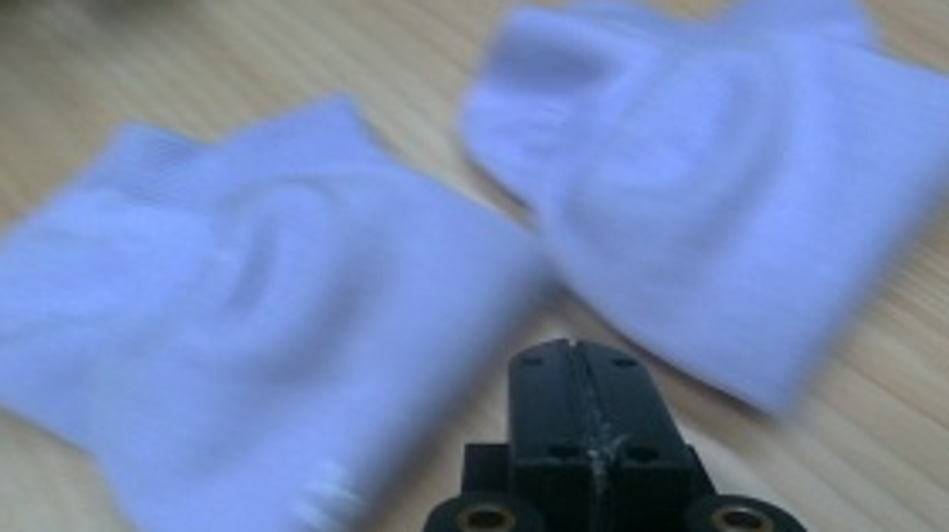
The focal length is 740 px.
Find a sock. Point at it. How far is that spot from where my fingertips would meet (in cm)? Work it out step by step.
Where the fingertips would meet: at (555, 415), depth ≈ 11.2 cm
Sock: at (733, 157), depth ≈ 14.8 cm
Forward = object depth - fingertip depth = 14.8 - 11.2 = 3.6 cm
Right of the fingertips ≈ 3.9 cm
Down from the fingertips ≈ -5.0 cm
Total distance = sqrt(forward^2 + right^2 + down^2) = sqrt(3.6^2 + 3.9^2 + (-5.0)^2) = 7.3 cm
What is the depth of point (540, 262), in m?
0.149
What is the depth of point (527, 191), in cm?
16.6
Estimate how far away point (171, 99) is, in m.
0.186
